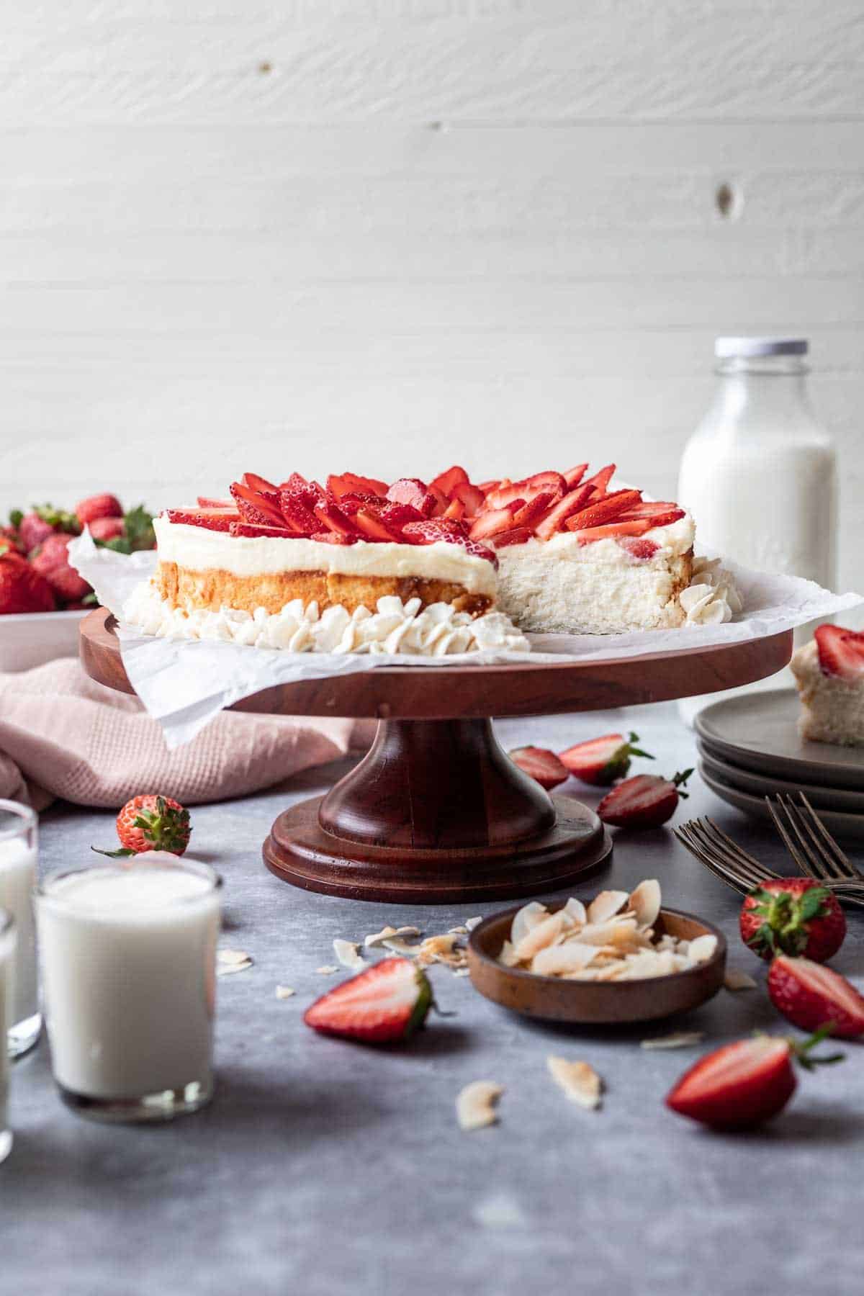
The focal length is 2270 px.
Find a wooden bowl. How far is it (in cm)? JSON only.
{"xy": [595, 993], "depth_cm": 78.4}
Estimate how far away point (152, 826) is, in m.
0.977
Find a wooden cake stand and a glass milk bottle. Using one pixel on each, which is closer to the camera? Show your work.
Wooden cake stand: pixel (453, 769), depth: about 96.8 cm
Glass milk bottle: pixel (763, 464), depth: about 128.5 cm
Compare the depths: 96.8 < 128.5
Answer: wooden cake stand
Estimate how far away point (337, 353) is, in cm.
165.1
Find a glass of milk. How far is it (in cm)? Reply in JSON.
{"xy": [129, 985], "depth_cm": 73.8}
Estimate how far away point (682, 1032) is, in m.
0.804
